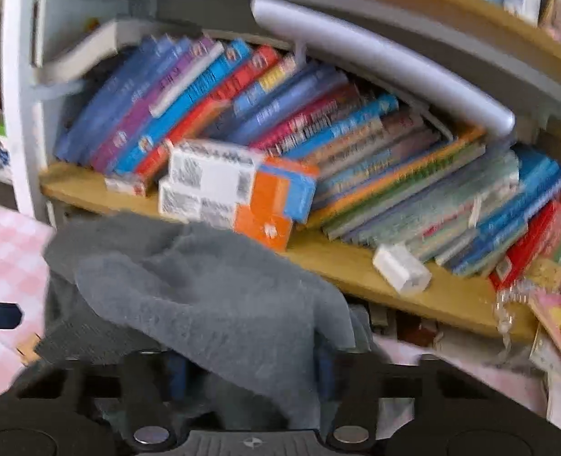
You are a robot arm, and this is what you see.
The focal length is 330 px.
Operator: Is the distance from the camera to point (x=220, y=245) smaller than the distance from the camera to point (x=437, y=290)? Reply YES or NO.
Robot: YES
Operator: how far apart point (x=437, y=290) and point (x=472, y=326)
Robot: approx. 2.3 inches
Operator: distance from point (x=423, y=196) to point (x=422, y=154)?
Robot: approx. 1.9 inches
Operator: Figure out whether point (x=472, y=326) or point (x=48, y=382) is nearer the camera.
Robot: point (x=48, y=382)
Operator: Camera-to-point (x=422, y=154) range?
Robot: approx. 12.5 inches
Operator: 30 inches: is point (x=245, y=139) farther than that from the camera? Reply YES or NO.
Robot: NO
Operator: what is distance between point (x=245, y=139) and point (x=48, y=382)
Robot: approx. 12.7 inches
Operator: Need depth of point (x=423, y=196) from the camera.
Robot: approx. 13.4 inches
